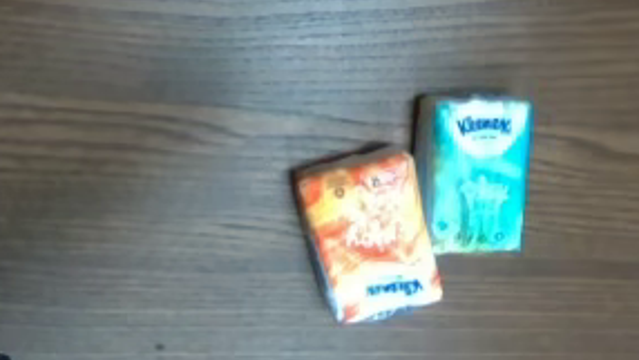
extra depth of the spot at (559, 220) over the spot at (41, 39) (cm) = 7.4
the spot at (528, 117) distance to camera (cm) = 33.9
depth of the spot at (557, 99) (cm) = 37.1
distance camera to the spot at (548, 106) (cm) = 37.0
